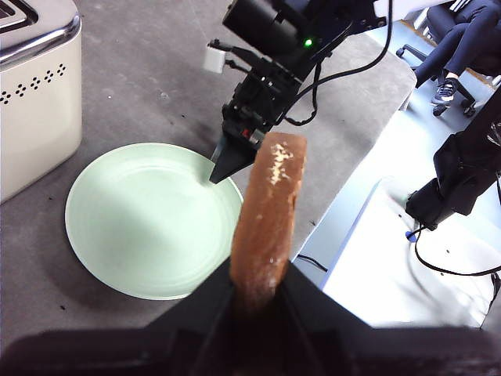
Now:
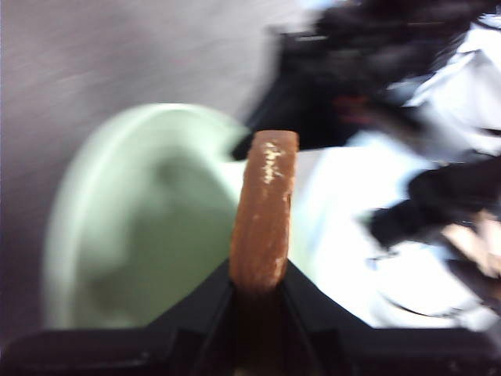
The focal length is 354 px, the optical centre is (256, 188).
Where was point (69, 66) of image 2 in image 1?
[157, 88]
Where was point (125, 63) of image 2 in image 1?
[195, 84]
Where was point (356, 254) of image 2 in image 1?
[394, 228]
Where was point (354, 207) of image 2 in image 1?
[393, 191]
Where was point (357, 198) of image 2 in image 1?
[397, 183]
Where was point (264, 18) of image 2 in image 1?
hidden
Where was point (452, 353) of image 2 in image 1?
on the gripper
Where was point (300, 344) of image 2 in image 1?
on the gripper
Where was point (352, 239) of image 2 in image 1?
[391, 216]
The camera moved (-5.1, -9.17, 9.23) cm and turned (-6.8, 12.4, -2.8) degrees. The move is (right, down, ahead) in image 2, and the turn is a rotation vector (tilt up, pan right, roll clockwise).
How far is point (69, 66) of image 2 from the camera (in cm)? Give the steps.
Match in image 1: (157, 88)
Lens distortion: small
Corrected for the turn = (157, 88) rotated by (6.8, -12.4, 2.8) degrees = (68, 21)
Parallax in y = 21 - 66 = -45 px
Pixels from centre = 21 - 188 = -167 px
Depth = (focal length · move down - pixels from centre · move ahead) / parallax = (354 · (-9.17) - (-167) · 9.23) / (-45) = (-3246.18 - (-1541.41)) / (-45) = -1704.77 / (-45) = 37.9 cm
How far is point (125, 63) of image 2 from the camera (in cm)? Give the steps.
Match in image 1: (195, 84)
Lens distortion: small
Corrected for the turn = (195, 84) rotated by (6.8, -12.4, 2.8) degrees = (114, 23)
Parallax in y = 23 - 63 = -40 px
Pixels from centre = 23 - 188 = -165 px
Depth = (focal length · move down - pixels from centre · move ahead) / parallax = (354 · (-9.17) - (-165) · 9.23) / (-40) = (-3246.18 - (-1522.95)) / (-40) = -1723.23 / (-40) = 43.1 cm
